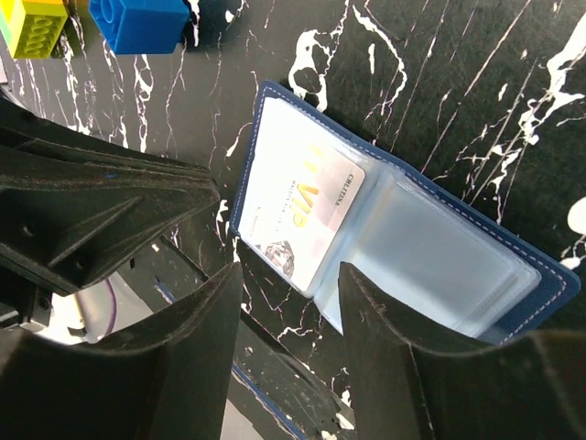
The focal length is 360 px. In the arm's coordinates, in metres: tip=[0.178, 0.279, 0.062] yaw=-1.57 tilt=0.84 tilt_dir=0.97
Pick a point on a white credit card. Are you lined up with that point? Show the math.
White credit card: at (304, 185)
Spot straight below the gripper: (342, 240)
Gap right in the image: about -0.025 m
Gap up in the image: about 0.023 m
Image right, in the arm's axes = (cos(yaw), sin(yaw)) = (cos(-1.57), sin(-1.57)) = (0.001, -1.000)
Image up, in the arm's axes = (-sin(yaw), cos(yaw)) = (1.000, 0.001)
Move = gap right * image right + gap up * image up = -0.025 * (0.001, -1.000) + 0.023 * (1.000, 0.001) = (0.023, 0.025) m
Goal = tip + move = (0.178, 0.279) + (0.023, 0.025) = (0.201, 0.304) m
Length of the move = sqrt(0.023^2 + 0.025^2) = 0.034 m
Lined up (within 0.02 m)? 0.034 >= 0.02, so no
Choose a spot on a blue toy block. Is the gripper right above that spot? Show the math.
Blue toy block: at (135, 27)
Spot straight below the gripper: (342, 240)
Gap right in the image: about -0.123 m
Gap up in the image: about 0.097 m
Image right, in the arm's axes = (cos(yaw), sin(yaw)) = (cos(-1.57), sin(-1.57)) = (0.001, -1.000)
Image up, in the arm's axes = (-sin(yaw), cos(yaw)) = (1.000, 0.001)
Move = gap right * image right + gap up * image up = -0.123 * (0.001, -1.000) + 0.097 * (1.000, 0.001) = (0.097, 0.123) m
Goal = tip + move = (0.178, 0.279) + (0.097, 0.123) = (0.275, 0.402) m
Length of the move = sqrt(0.097^2 + 0.123^2) = 0.157 m
Lined up (within 0.02 m)? 0.157 >= 0.02, so no
